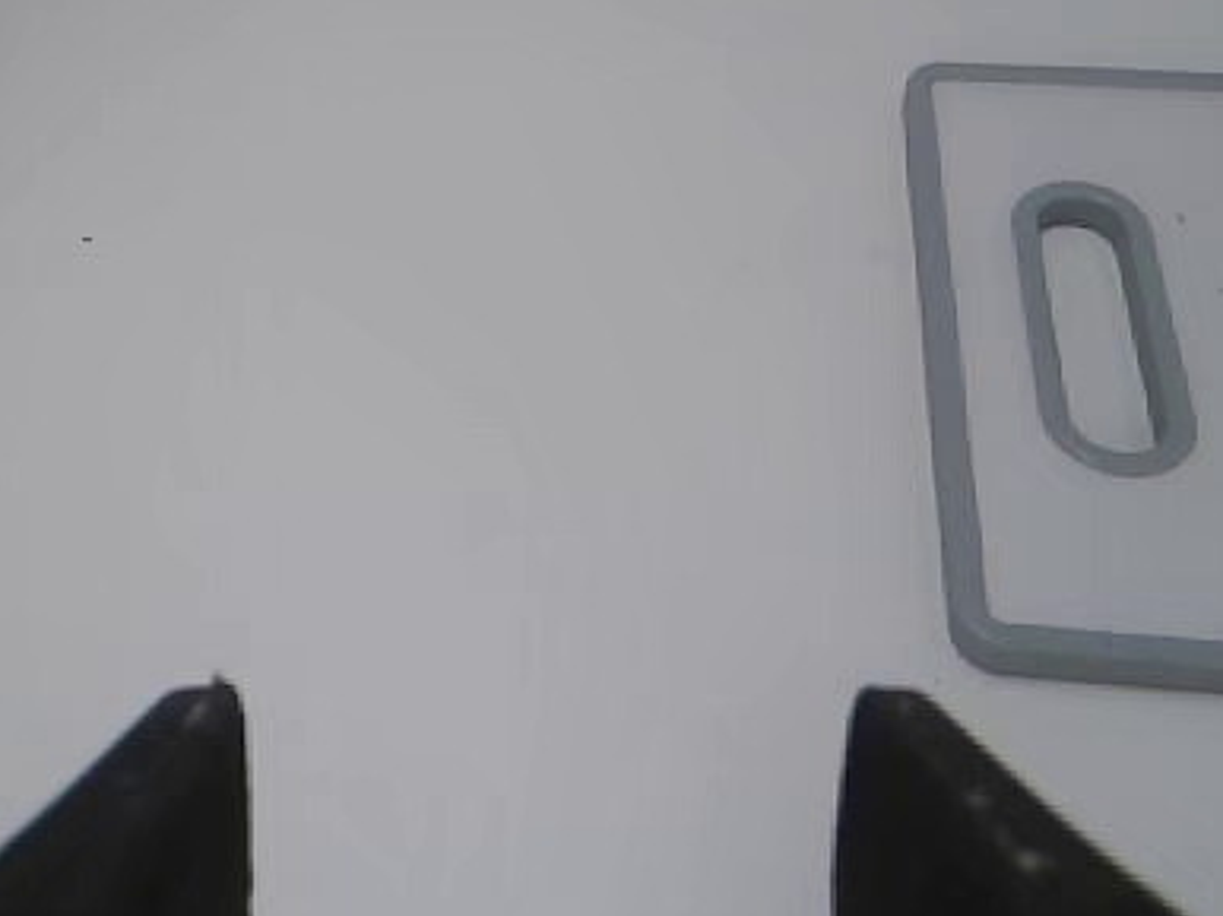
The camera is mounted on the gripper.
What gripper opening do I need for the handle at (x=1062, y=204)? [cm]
Somewhere near 4.1 cm.
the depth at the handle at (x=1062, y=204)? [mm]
Close to 480 mm.
